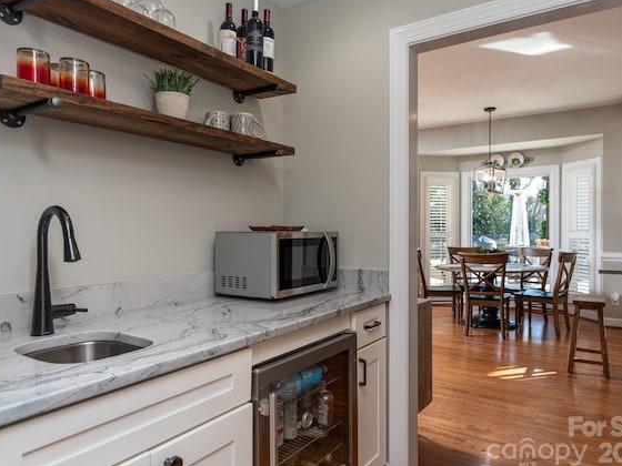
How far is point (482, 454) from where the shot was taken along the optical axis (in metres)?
2.34

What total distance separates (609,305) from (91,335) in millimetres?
5948

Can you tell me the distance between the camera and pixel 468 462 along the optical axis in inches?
89.8

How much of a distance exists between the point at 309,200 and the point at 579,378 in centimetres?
274

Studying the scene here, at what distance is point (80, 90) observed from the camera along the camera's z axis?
1.42 meters

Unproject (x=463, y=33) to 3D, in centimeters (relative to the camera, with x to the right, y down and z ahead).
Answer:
(70, -91, 197)

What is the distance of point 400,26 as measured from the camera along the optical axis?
2124 mm

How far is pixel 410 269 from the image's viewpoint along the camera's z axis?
2.12 meters

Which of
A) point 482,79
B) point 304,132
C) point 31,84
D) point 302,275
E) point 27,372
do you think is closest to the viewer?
point 27,372

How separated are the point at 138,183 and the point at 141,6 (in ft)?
2.16

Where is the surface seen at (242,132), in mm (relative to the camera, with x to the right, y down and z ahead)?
(-311, -460, 2024)

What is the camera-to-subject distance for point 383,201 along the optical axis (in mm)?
2178

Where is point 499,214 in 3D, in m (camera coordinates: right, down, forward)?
(3.07, -0.30, 7.03)

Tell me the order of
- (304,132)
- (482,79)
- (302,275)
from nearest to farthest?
(302,275)
(304,132)
(482,79)

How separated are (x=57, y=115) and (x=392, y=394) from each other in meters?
1.80

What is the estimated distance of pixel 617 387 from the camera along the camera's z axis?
3.25m

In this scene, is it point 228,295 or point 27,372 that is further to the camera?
point 228,295

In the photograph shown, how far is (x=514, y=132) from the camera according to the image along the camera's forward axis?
5.89 m

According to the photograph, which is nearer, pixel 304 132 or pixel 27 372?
pixel 27 372

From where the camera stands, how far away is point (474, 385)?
10.8ft

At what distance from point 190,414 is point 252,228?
44.6 inches

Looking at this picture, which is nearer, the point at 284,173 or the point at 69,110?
the point at 69,110

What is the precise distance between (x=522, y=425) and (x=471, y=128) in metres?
4.59
